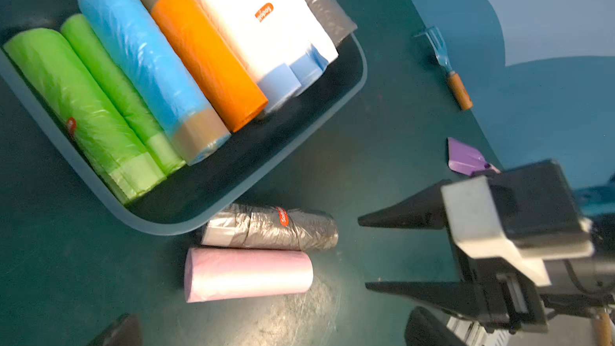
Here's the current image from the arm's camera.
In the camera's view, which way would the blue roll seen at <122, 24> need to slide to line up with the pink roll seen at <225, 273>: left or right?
right

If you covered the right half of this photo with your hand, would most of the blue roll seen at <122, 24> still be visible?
yes

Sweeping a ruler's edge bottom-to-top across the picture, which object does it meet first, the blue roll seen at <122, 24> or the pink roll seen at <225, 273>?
the pink roll

